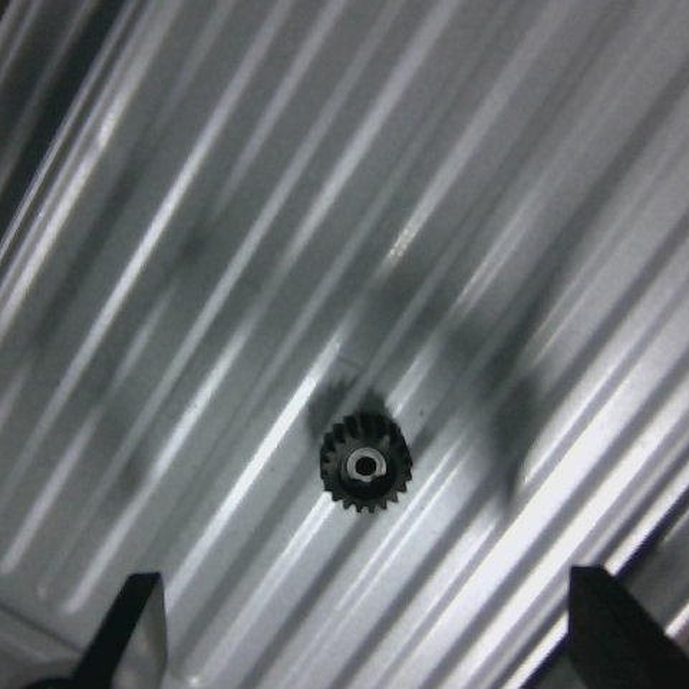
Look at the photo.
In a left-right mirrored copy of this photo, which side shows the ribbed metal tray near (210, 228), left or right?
right
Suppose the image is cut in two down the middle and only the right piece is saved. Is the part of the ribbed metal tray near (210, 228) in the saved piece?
no
